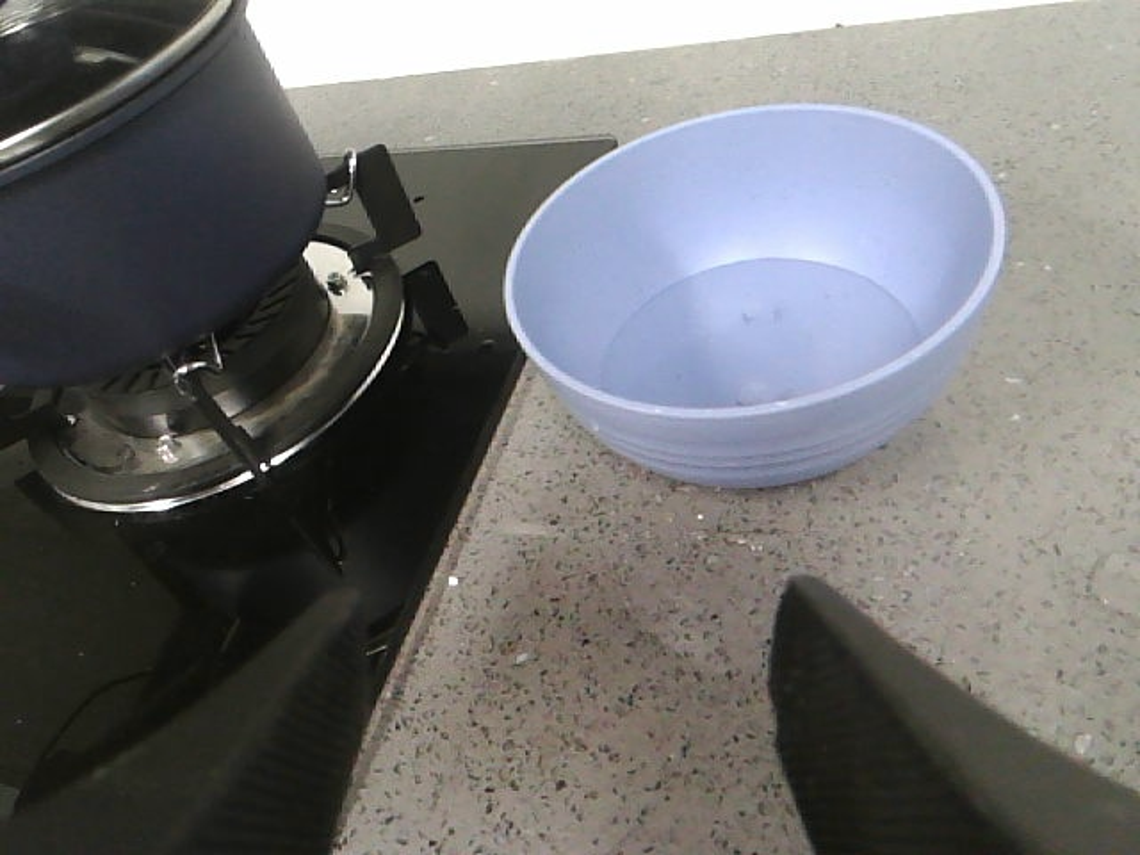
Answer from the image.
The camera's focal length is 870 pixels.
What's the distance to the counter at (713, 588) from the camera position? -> 26.8cm
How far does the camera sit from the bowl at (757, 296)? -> 33.0cm
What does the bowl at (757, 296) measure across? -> 13.6cm
